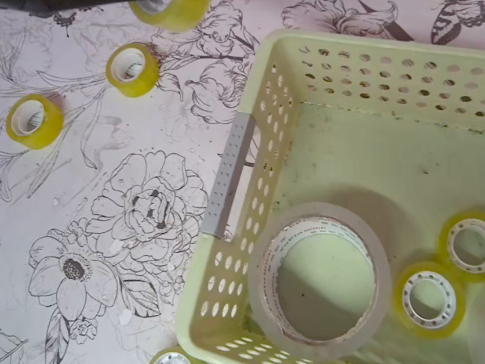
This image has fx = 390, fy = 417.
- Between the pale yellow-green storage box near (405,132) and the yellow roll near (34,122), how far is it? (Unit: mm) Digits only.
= 366
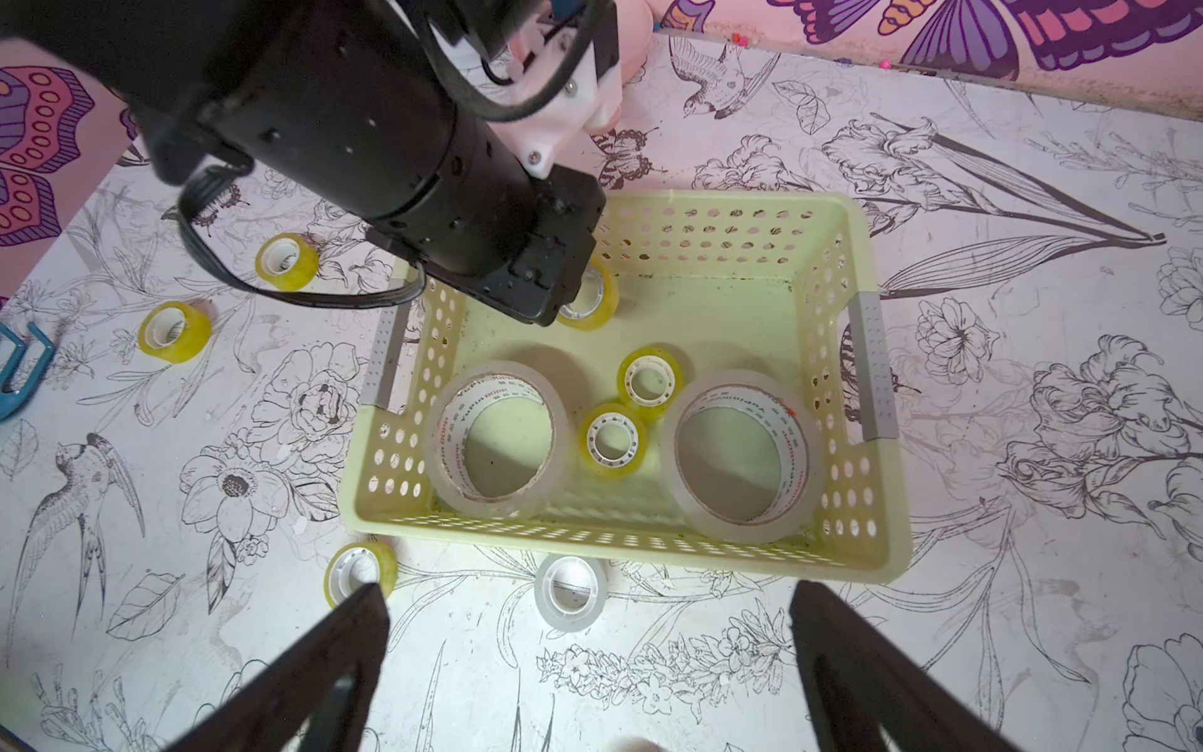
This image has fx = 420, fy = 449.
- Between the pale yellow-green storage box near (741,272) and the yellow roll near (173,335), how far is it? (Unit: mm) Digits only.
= 500
